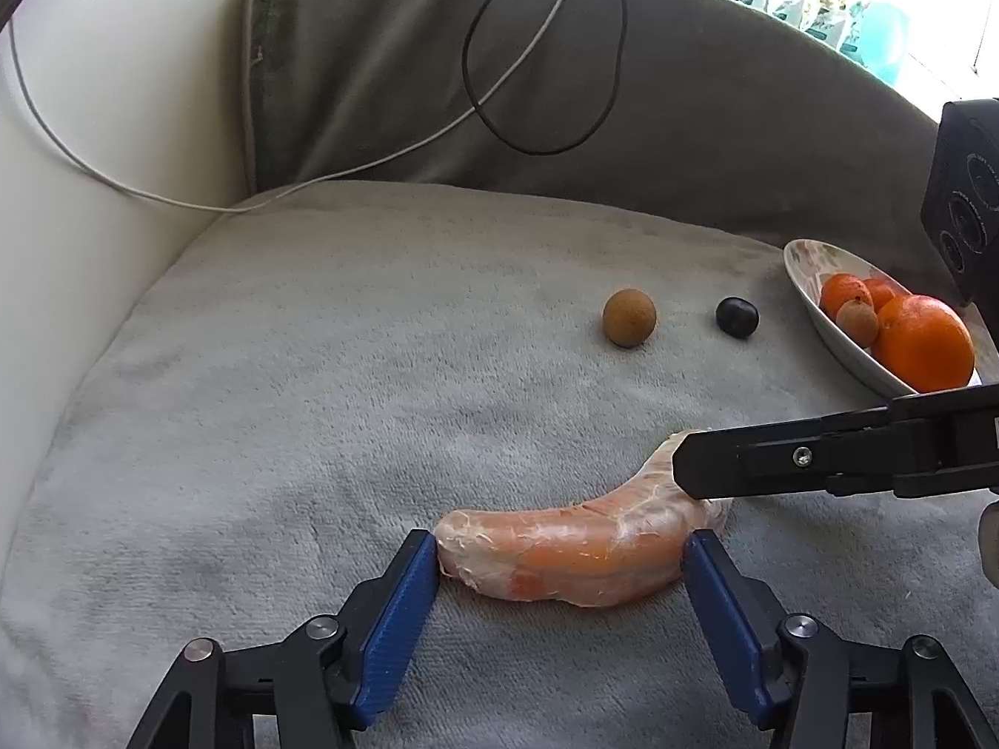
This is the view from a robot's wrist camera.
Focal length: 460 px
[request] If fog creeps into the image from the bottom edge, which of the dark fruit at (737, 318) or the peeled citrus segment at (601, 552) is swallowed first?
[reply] the peeled citrus segment
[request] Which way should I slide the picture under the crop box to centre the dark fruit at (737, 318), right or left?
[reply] left
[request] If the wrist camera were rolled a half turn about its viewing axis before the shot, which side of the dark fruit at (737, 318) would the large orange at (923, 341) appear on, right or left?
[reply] left
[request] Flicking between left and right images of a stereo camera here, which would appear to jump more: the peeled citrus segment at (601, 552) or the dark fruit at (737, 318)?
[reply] the peeled citrus segment
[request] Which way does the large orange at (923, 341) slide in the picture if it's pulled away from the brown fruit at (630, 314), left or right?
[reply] right
